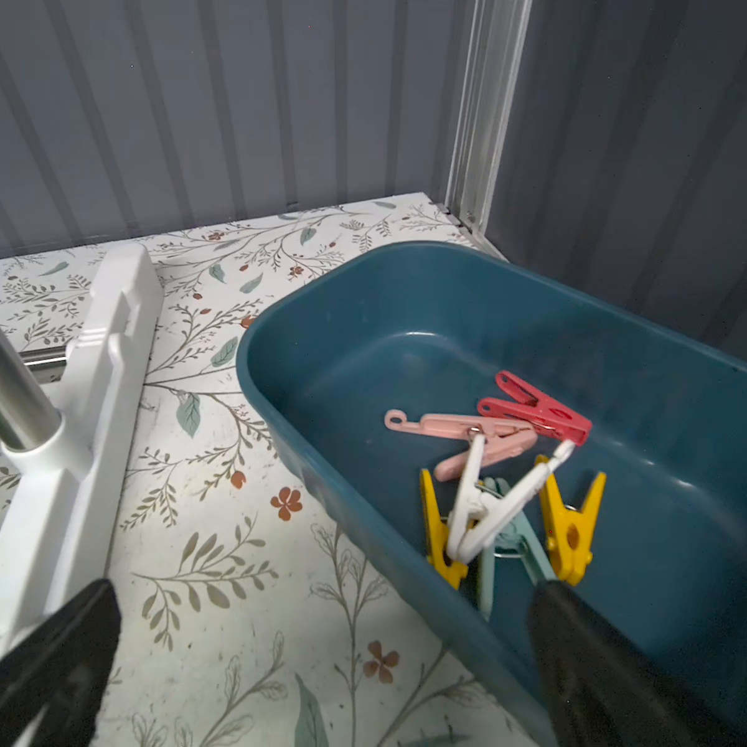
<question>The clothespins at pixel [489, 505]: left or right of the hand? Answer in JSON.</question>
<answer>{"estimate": "right"}</answer>
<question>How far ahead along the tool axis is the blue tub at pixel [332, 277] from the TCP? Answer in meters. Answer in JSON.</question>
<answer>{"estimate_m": 0.174}</answer>
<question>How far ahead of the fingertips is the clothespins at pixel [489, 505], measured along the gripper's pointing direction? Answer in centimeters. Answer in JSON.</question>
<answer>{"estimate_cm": 7.3}</answer>
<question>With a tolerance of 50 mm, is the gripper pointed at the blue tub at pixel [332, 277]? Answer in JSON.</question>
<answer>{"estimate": true}</answer>
